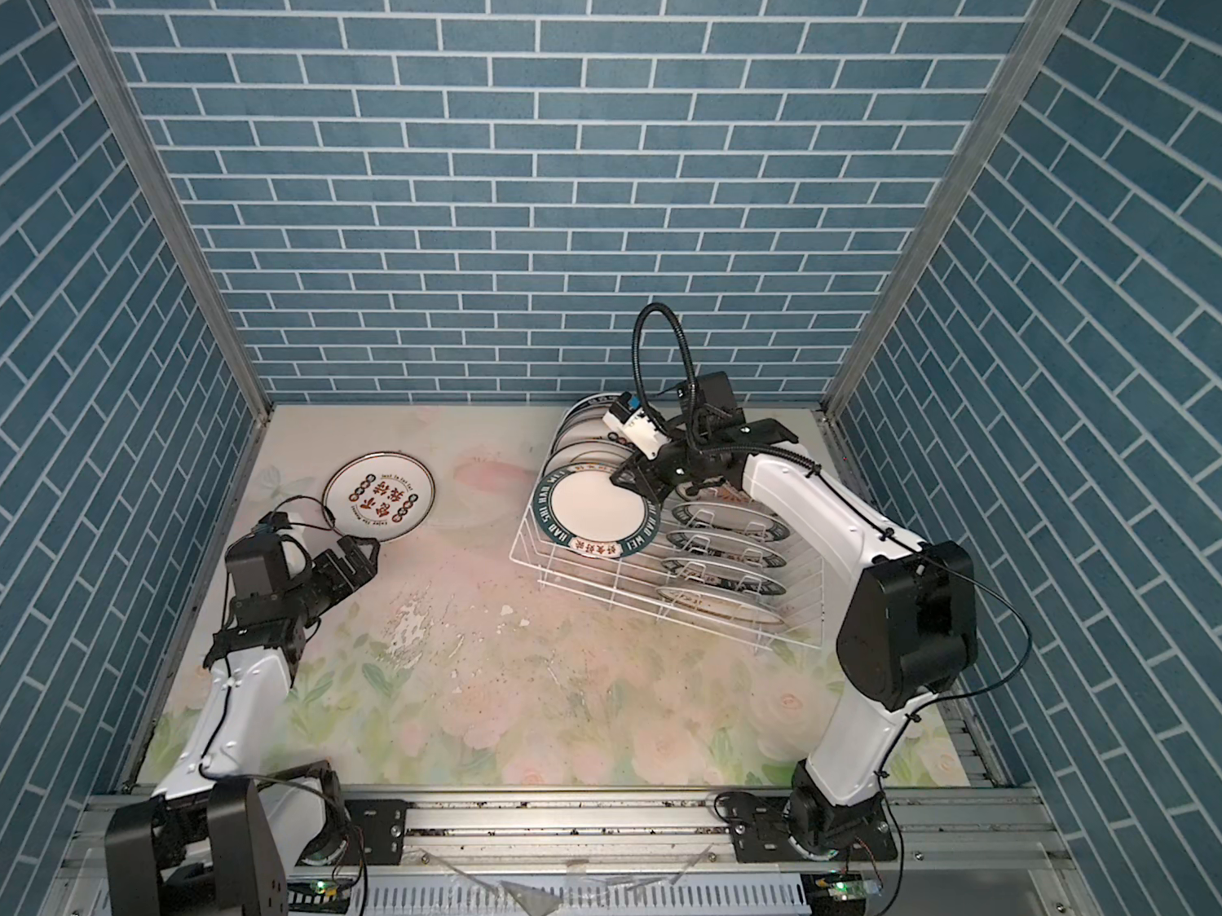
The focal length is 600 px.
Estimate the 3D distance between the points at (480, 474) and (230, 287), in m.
0.551
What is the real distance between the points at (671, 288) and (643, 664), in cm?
63.6
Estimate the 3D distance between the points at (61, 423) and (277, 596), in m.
0.354
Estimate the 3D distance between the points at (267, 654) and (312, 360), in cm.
73.3
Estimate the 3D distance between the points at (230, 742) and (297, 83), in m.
0.810
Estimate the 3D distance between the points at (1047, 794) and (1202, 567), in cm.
37.5
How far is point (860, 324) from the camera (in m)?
1.131
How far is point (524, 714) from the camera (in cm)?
85.1
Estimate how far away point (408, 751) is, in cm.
81.4
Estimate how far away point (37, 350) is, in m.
0.694
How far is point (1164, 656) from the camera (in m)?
0.623
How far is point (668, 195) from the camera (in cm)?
93.3
